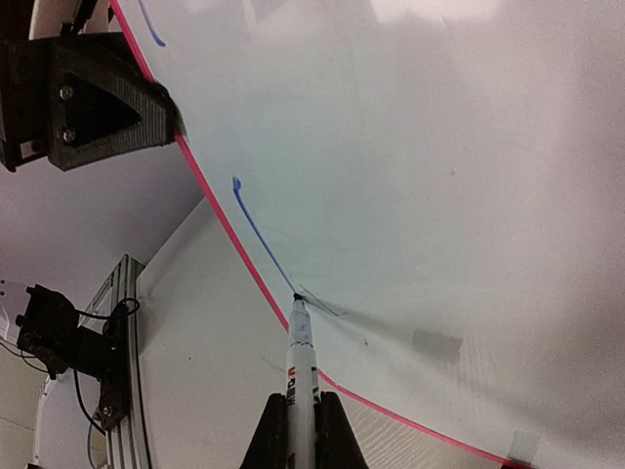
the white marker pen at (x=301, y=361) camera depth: 100 mm.
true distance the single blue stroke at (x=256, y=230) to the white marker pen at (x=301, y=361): 57 mm.
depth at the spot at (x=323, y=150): 83 mm.
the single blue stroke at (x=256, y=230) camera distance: 135 mm.
